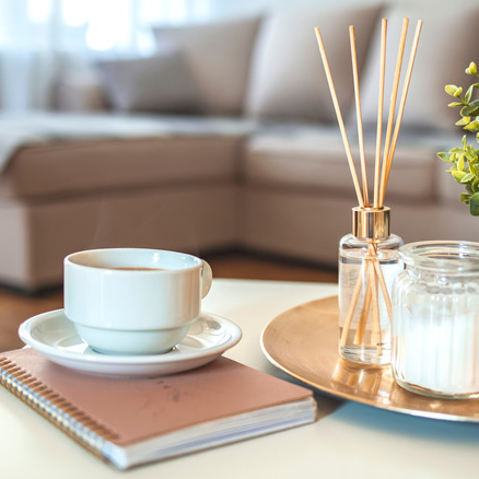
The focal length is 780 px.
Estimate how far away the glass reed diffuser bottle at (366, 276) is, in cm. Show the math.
Opposite edges: (371, 206), (368, 364)
Real size: about 14.6 cm
Apparent size = sqrt((371 - 368)^2 + (364 - 206)^2) = 158 px
Distance from the camera = focal length * real size / apparent size = 780 * 14.6 / 158 = 72.1 cm
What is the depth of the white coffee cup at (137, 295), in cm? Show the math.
Opposite edges: (63, 290), (210, 290)
Real size: about 11.5 cm
Apparent size = 210 - 63 = 147 px
Distance from the camera = focal length * real size / apparent size = 780 * 11.5 / 147 = 61.0 cm
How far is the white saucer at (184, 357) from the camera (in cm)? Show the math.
Opposite edges: (18, 334), (241, 339)
Real size: about 18.6 cm
Apparent size = sqrt((241 - 18)^2 + (339 - 334)^2) = 223 px
Distance from the camera = focal length * real size / apparent size = 780 * 18.6 / 223 = 65.1 cm
